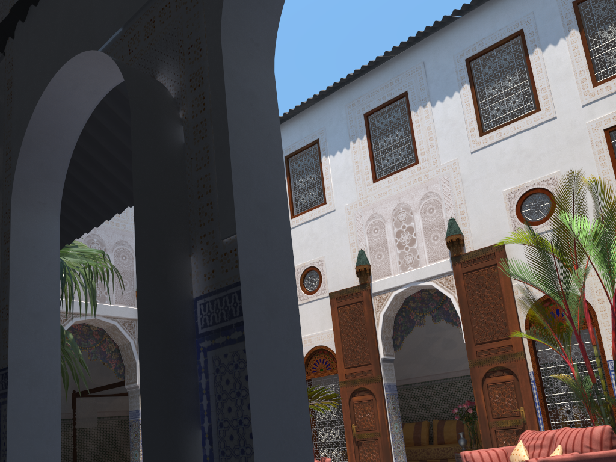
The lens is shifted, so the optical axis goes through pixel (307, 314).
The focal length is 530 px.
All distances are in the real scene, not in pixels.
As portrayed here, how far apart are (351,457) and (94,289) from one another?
351 centimetres

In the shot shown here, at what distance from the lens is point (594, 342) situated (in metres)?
4.25

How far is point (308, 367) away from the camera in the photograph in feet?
22.9

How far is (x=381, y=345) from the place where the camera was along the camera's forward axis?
627 cm

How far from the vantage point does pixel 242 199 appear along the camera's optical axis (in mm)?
950

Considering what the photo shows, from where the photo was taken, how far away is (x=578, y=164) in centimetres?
506

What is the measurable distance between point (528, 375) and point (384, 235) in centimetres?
236

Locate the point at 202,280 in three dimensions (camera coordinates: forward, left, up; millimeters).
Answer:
(1204, 241, 78)

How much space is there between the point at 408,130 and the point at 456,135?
252 cm

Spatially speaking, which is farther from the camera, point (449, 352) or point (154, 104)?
point (449, 352)

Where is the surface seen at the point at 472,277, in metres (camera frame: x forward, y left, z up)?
(5.57, -1.74, 0.39)

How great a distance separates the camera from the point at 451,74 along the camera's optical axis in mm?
6034

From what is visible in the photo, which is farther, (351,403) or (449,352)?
(449,352)

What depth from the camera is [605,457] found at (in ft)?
10.8

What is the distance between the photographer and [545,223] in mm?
5198

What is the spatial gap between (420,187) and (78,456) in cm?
655

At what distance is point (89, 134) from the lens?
8.19 feet

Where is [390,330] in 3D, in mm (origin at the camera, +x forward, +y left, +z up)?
(6449, -1012, -200)

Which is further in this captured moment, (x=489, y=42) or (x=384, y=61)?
(x=384, y=61)

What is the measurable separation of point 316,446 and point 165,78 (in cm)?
599

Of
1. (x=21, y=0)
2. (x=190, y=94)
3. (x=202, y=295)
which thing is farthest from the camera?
(x=21, y=0)

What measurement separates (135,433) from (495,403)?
4081 millimetres

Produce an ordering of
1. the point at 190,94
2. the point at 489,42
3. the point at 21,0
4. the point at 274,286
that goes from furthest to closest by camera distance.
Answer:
the point at 489,42, the point at 21,0, the point at 190,94, the point at 274,286
